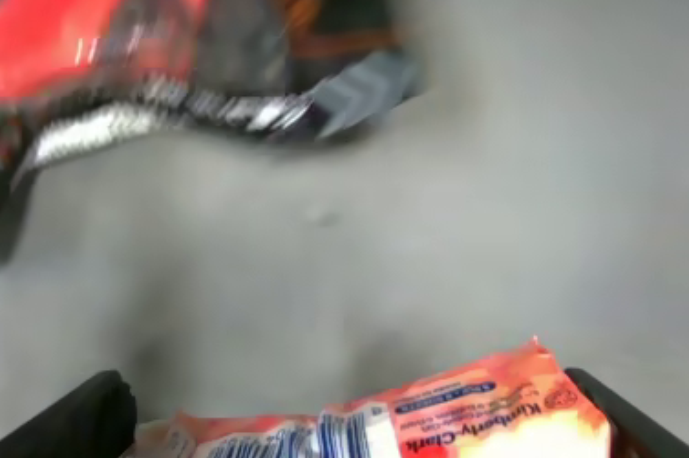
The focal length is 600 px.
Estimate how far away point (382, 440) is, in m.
0.075
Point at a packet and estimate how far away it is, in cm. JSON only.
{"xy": [479, 446], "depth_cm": 7.1}
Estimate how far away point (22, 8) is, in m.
0.140
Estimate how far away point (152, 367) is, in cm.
16.3
